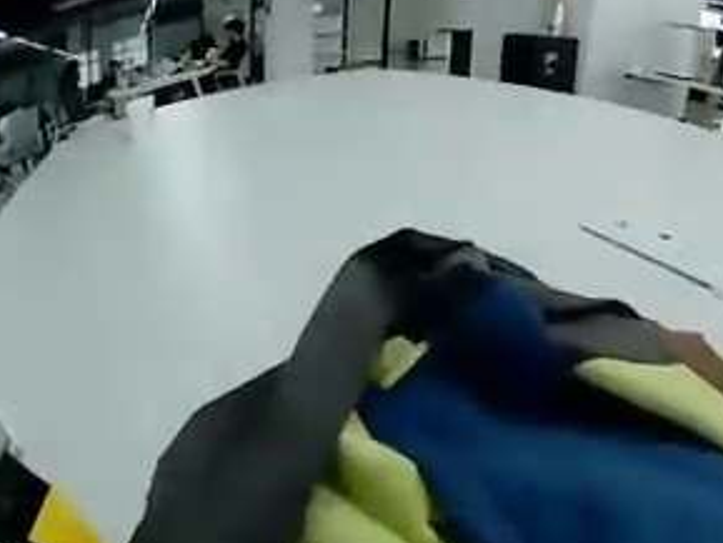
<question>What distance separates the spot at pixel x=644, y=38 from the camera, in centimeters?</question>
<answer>239.3 cm.</answer>
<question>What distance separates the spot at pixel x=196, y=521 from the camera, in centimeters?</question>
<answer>13.5 cm.</answer>
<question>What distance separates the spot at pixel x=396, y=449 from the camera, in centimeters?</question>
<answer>14.2 cm.</answer>
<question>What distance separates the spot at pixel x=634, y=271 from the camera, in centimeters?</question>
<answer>30.7 cm.</answer>
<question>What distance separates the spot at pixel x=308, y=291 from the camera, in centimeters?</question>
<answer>31.7 cm.</answer>
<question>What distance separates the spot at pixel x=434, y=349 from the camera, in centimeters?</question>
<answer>18.4 cm.</answer>
